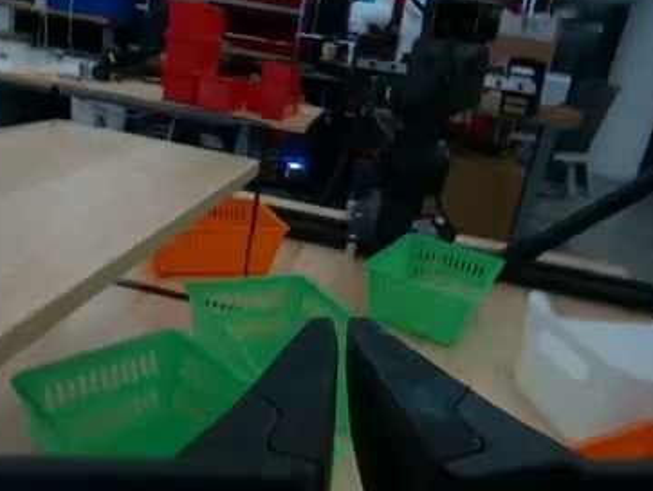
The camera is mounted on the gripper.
Does the robot need to move its hand up or down, as its camera sees things, to point at the white basket at (608, 376)? down
Where does the green basket at (123, 401) sit, left or right, with respect to the gripper? left
Should you shift left or right to be lined up with the white basket at (608, 376)? right
How much distance separates the camera from the green basket at (123, 401)? approximately 37.7 centimetres
on the wrist cam picture how far up or down is the green basket at (123, 401) from where the fingers aim 16.7 centimetres down
how far is the white basket at (608, 376) in front of gripper along the direction its pointing approximately 24.9 centimetres
